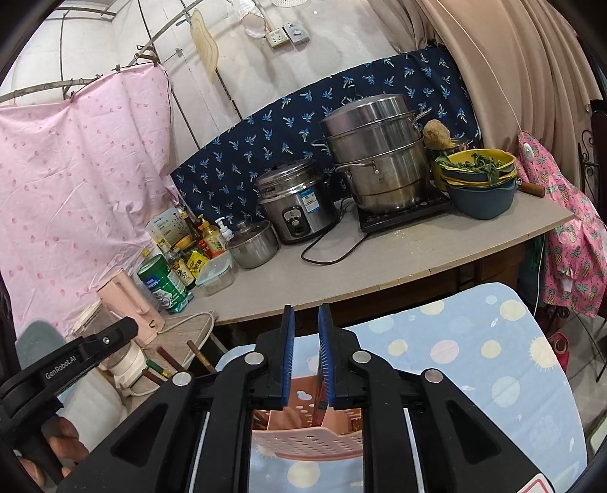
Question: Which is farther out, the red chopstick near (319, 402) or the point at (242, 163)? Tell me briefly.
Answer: The point at (242, 163) is further.

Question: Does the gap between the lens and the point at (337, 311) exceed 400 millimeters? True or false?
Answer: true

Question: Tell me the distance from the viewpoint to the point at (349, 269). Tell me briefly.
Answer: Estimated at 569 millimeters.

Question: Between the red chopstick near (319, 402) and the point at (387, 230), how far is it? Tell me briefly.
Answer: It's about 544 millimeters.

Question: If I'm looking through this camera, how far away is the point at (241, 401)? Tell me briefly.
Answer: The camera is 56 millimeters from the point at (241, 401).

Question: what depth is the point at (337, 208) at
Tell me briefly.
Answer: The camera is 973 millimeters from the point at (337, 208).

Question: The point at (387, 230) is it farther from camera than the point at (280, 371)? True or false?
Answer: true

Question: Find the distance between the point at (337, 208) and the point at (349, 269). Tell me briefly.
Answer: Around 466 millimeters.

